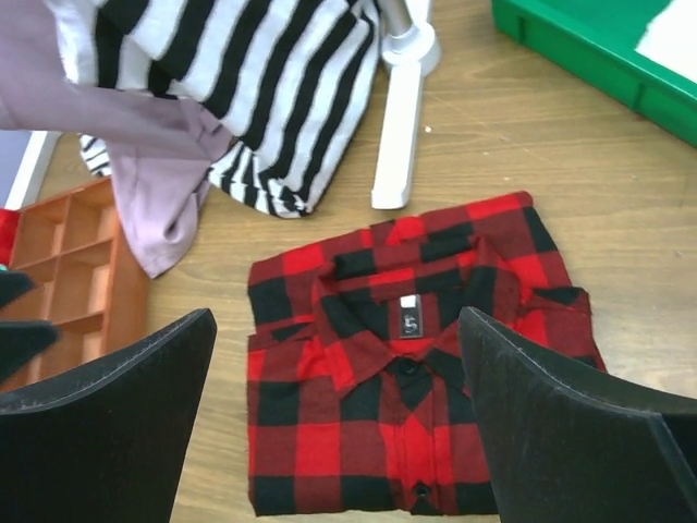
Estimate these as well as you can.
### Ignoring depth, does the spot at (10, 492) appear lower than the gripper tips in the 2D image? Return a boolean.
true

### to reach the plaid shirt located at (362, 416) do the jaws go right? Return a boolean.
true

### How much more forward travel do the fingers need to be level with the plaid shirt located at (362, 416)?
0.038 meters

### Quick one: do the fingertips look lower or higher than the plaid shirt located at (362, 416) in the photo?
higher

